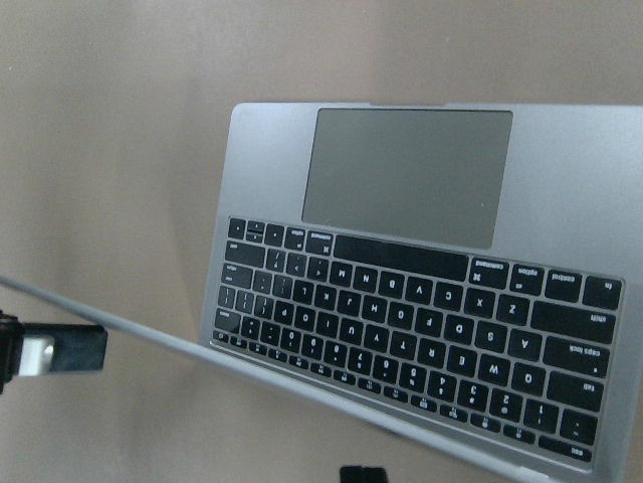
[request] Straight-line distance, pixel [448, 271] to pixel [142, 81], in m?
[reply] Close to 0.348 metres.
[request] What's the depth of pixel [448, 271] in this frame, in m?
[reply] It's about 0.295 metres away.
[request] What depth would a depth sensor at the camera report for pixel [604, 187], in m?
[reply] Approximately 0.257 metres.
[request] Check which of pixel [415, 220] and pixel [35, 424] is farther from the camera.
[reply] Pixel [35, 424], I'd say.
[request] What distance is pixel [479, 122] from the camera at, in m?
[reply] Approximately 0.291 metres.
